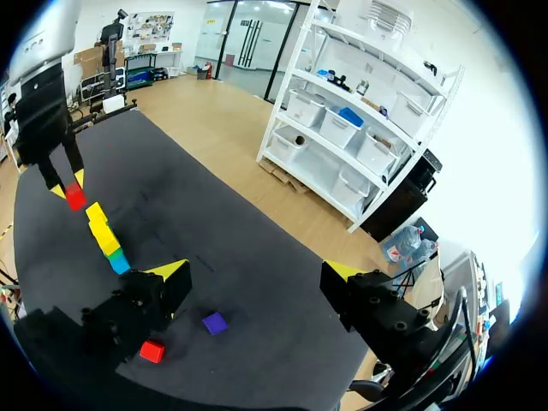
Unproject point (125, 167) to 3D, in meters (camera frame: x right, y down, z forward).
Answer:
(-0.385, -0.091, 0.396)

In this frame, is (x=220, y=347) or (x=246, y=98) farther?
(x=246, y=98)

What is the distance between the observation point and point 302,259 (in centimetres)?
37.7

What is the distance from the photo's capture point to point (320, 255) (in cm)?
125.1

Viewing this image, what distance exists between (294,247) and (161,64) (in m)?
3.941

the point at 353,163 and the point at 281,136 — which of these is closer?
the point at 353,163

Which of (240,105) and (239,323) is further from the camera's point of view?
(240,105)

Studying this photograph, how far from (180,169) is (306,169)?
135.8 cm

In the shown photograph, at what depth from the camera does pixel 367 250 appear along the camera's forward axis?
1391 mm

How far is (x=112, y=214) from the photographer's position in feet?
0.997

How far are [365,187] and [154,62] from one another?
3584mm

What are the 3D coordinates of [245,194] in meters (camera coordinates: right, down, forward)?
(-0.139, -0.040, 1.448)

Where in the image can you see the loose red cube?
(151,350)

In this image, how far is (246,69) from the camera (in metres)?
2.909

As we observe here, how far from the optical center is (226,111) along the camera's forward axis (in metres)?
2.313

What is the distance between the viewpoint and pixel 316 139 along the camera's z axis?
4.217 feet

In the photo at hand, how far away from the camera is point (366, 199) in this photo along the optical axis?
152.9cm

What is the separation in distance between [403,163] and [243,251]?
1.590m

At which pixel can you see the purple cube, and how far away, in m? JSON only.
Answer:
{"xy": [213, 321], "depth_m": 0.224}
